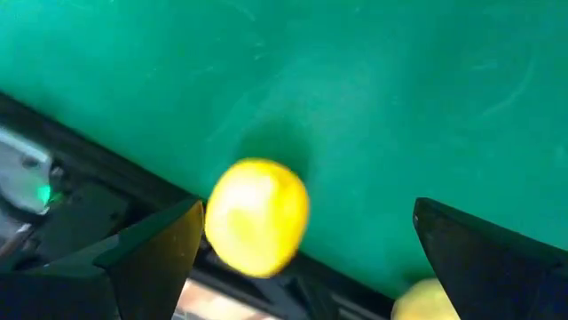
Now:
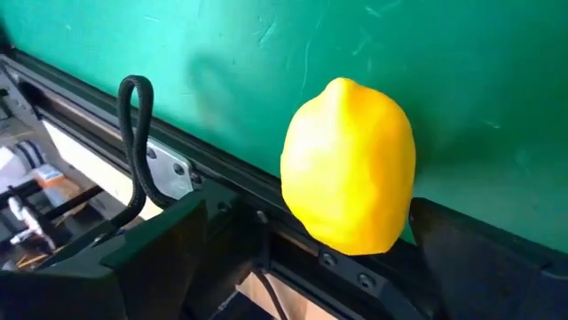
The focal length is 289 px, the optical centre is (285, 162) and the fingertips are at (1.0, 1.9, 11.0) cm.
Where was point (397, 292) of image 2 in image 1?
[273, 282]
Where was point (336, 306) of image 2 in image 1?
[223, 287]
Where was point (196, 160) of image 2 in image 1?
[63, 152]
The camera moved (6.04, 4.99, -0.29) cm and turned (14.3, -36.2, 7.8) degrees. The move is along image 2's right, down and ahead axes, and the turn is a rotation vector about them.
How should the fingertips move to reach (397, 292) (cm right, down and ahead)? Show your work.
Same point in image 1: (273, 282)
Lens distortion: small
With the camera's turn undone = (273, 282) rotated by (-14.3, 36.2, -7.8) degrees = (531, 412)
Shift in x = 531 − 397 = 134 px
Pixels from centre = 531 − 285 = 246 px
Depth = (focal length × move right − pixels from centre × move ahead) / shift = (289 × 6.04 − 246 × (-0.29)) / 134 = (1745.56 − (-71.34)) / 134 = 1816.9 / 134 = 13.6 cm
Right of the camera = (x − centre x) × depth / focal length = (397 − 285) × 13.6 / 289 = 5.3 cm
Down from the camera = (y − centre y) × depth / focal length = (292 − 162) × 13.6 / 289 = 6.1 cm
From the fingertips = (right, down, depth) − fingertips = (5.3, 6.1, 13.6) − (1.0, 1.9, 11.0) = (4.3, 4.2, 2.6) cm
If I closed now, would that point be between the fingertips? no
